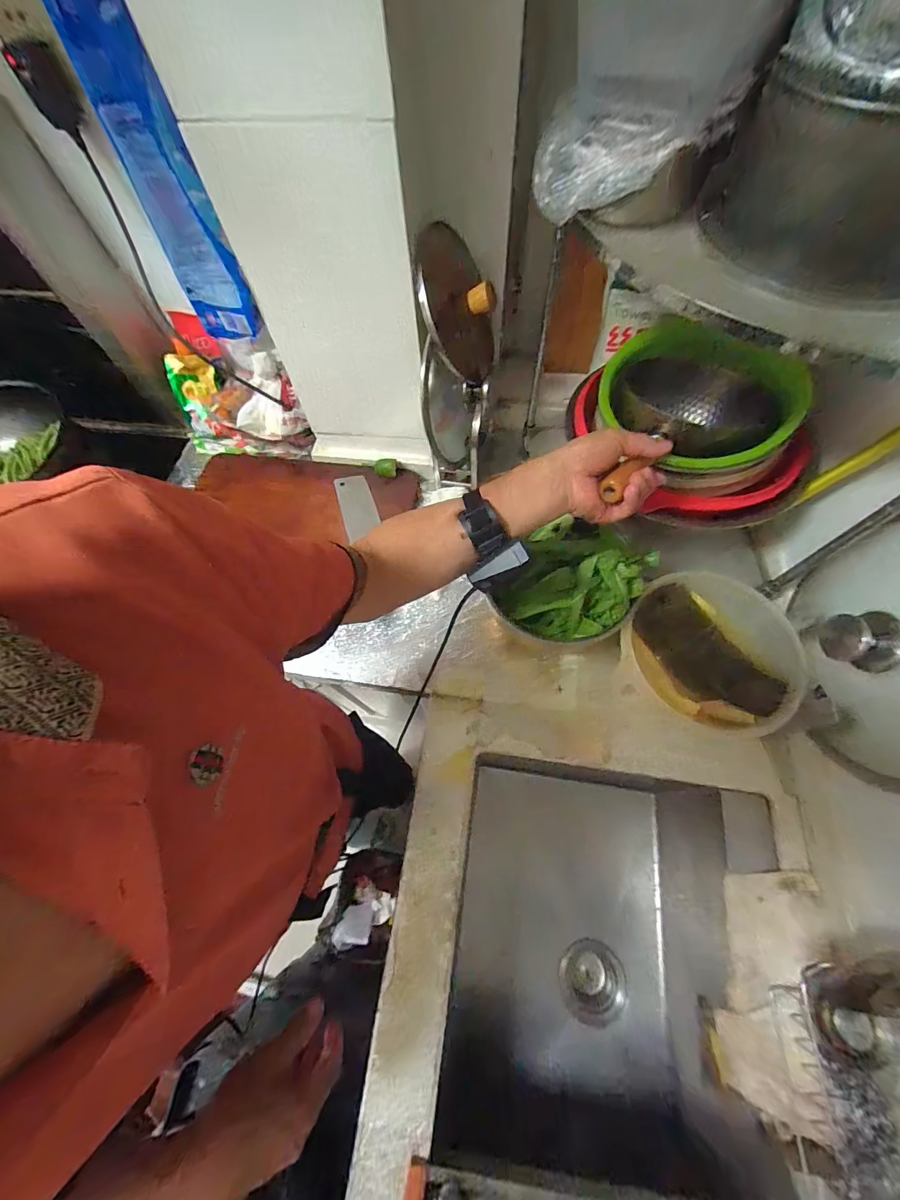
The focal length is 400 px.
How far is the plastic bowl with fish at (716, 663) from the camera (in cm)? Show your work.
Endpoints: (628, 654), (805, 654)
Actual size ~ 25.9 cm
Size in pixels = 805 - 628 = 177 px
Distance from the camera = focal length * actual size / size in pixels = 400 * 25.9 / 177 = 58.5 cm
